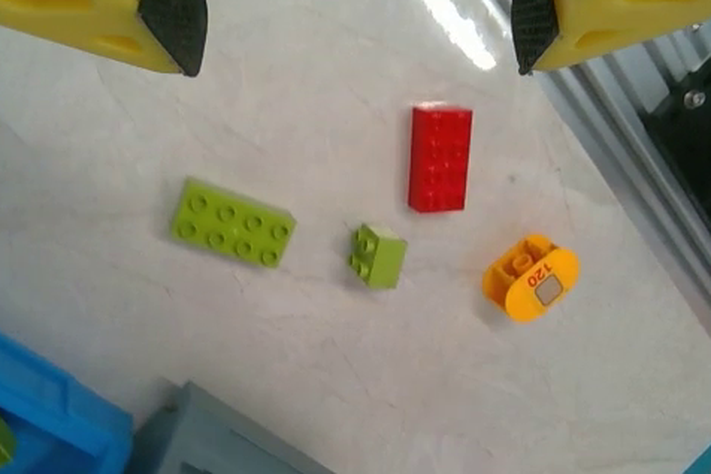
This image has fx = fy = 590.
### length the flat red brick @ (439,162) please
2.6 in

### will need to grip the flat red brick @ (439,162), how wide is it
1.4 in

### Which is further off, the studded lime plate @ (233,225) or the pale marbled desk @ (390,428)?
The pale marbled desk

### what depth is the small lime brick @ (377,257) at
13.8 in

